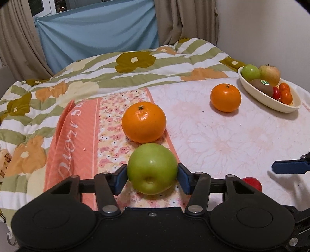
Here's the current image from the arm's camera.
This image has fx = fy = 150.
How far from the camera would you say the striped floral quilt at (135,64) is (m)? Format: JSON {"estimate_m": 0.808}
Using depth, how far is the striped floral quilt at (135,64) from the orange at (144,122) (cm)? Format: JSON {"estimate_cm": 76.0}
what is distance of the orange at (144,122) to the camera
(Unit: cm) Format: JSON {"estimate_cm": 18.1}
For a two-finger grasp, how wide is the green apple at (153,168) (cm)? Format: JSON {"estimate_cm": 5.0}
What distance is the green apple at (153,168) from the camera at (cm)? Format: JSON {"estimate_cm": 12.9}
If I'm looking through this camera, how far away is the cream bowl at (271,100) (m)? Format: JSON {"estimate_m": 0.213}
